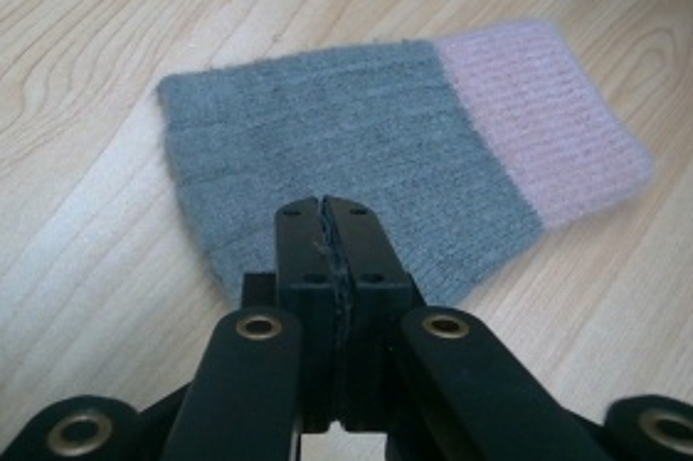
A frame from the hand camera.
1. If the knitted sock at pixel (455, 129) and the pink ribbed cuff traded places in a tray, with the pink ribbed cuff moving to where the knitted sock at pixel (455, 129) is, which way in the image would the pink ribbed cuff move, left or right?
Left
2. Tapping the pink ribbed cuff on its left side as the camera sees it: will that move the pink ribbed cuff away from the knitted sock at pixel (455, 129)?
Yes
